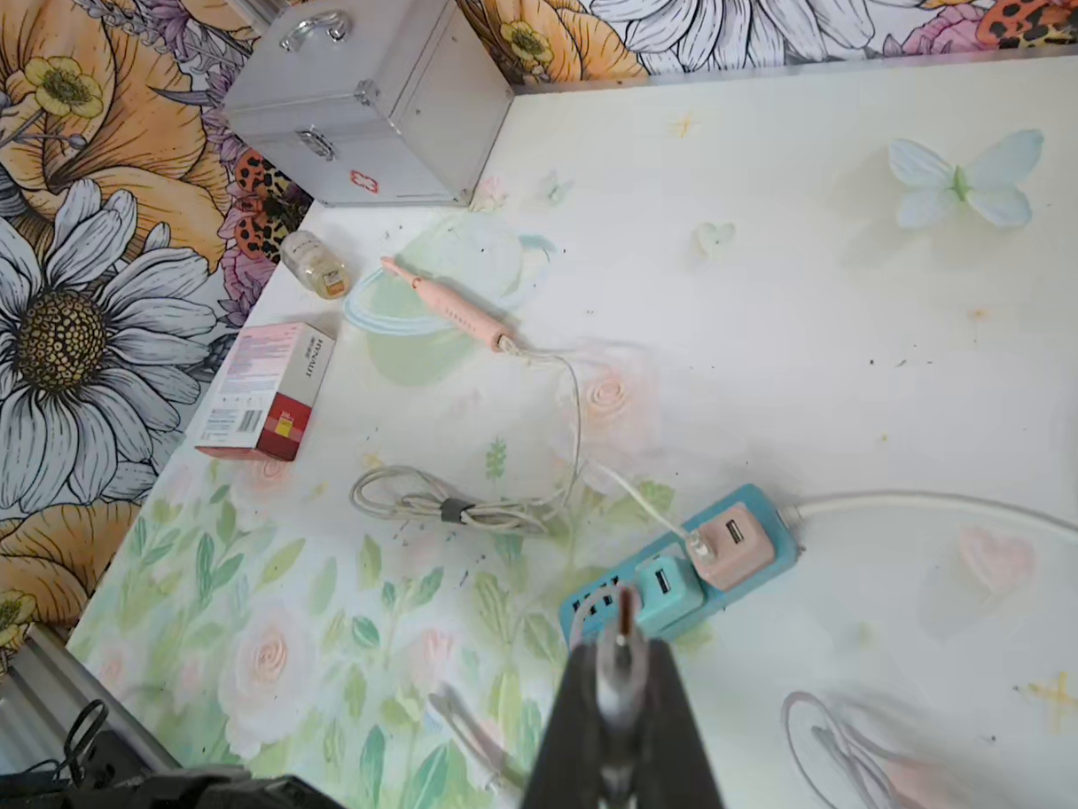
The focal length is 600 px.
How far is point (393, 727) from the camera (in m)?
0.45
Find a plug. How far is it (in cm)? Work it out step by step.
Position in the image: (736, 555)
Endpoints: (696, 569), (762, 528)
Apparent size = sqrt((762 - 696)^2 + (569 - 528)^2) = 78 px
Physical size: about 4.3 cm
Distance from the camera = focal length * physical size / apparent size = 600 * 4.3 / 78 = 33.1 cm
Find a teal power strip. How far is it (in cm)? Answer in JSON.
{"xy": [784, 537], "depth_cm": 37.1}
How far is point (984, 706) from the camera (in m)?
0.32
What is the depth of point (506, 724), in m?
0.42
